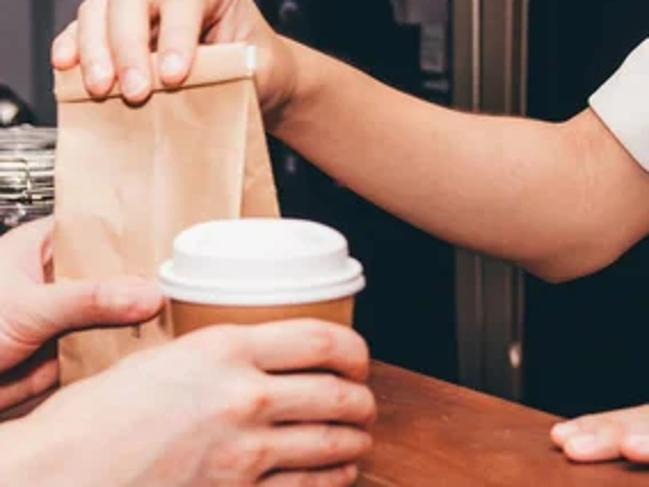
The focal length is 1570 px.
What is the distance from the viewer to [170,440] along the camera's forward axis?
2.70 ft

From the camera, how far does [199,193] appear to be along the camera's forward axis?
956mm

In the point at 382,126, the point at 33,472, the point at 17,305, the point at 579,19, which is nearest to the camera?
the point at 33,472

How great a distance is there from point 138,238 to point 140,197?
26 mm

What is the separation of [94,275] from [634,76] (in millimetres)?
732

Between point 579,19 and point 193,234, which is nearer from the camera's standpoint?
point 193,234

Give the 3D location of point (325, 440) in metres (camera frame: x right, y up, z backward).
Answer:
(0.00, -0.11, -0.86)

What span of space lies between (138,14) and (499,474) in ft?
1.34

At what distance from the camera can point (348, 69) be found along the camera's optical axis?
145 centimetres

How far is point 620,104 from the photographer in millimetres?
1556

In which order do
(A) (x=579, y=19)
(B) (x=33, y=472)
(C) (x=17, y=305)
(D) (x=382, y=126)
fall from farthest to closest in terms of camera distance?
(A) (x=579, y=19) → (D) (x=382, y=126) → (C) (x=17, y=305) → (B) (x=33, y=472)

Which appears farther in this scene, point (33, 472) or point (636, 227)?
point (636, 227)

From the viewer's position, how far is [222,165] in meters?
0.94

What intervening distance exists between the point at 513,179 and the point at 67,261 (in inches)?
25.2

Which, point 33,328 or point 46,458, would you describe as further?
point 33,328

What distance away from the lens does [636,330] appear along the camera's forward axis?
2.60m

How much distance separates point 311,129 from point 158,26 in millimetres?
316

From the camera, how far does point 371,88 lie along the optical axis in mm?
1497

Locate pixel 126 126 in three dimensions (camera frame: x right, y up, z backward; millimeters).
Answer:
(-127, 75, -1022)

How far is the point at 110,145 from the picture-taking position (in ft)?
3.37

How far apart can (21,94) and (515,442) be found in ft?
7.73

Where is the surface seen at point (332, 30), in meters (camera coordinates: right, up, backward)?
(0.02, 0.42, -3.13)

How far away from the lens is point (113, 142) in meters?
1.03
